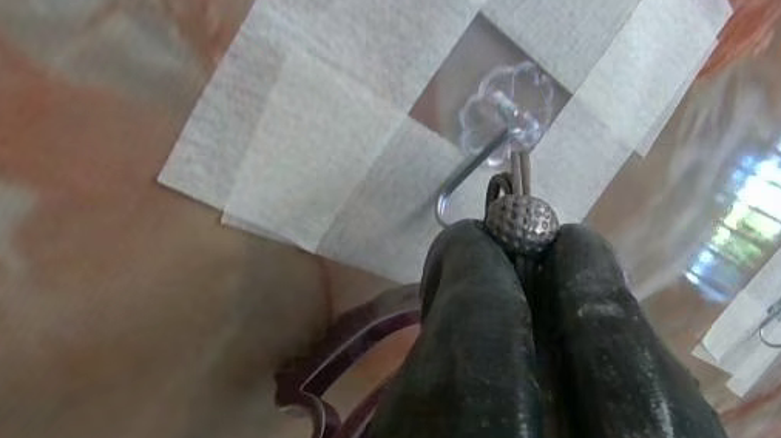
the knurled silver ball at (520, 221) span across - 0.5 inches
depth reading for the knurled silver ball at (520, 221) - 4.4 inches
